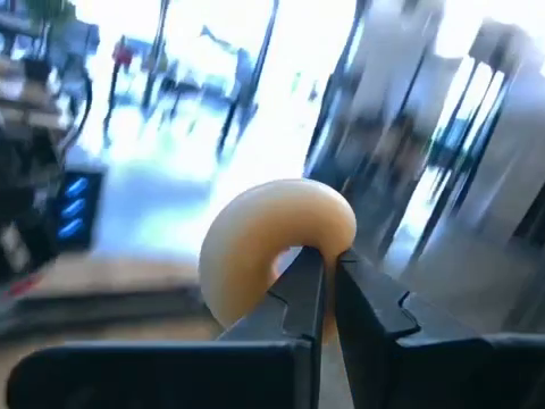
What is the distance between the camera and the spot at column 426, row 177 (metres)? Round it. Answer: 4.07
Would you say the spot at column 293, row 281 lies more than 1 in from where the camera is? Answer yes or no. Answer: yes
